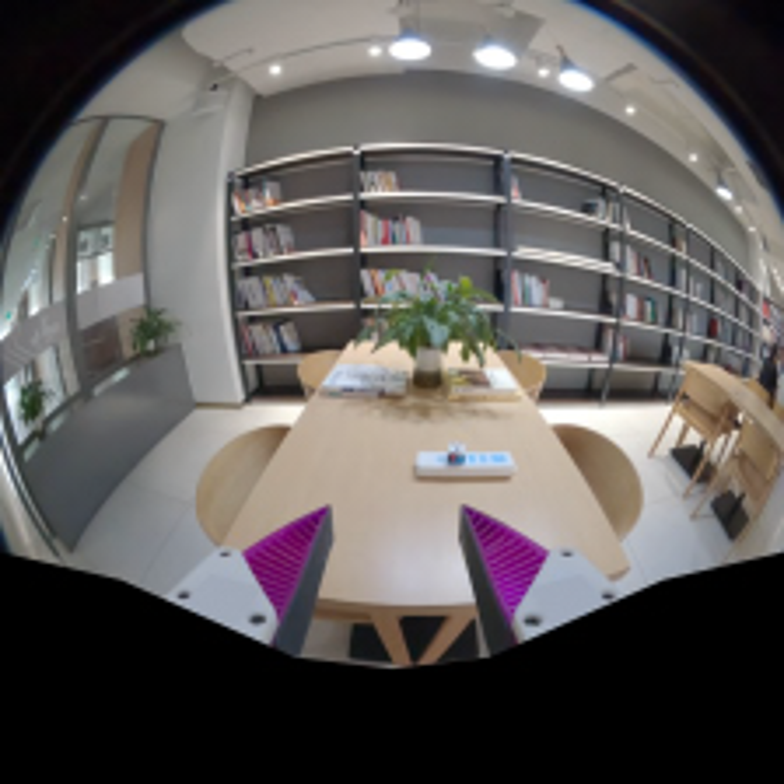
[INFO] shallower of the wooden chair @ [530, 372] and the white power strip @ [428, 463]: white power strip
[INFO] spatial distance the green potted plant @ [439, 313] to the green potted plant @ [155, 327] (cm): 235.6
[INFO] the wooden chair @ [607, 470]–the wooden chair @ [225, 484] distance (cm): 98.8
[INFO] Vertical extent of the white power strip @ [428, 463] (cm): 3.3
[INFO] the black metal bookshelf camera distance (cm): 252.6
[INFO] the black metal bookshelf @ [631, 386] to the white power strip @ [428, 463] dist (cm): 316.3
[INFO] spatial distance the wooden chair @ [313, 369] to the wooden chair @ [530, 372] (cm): 95.4
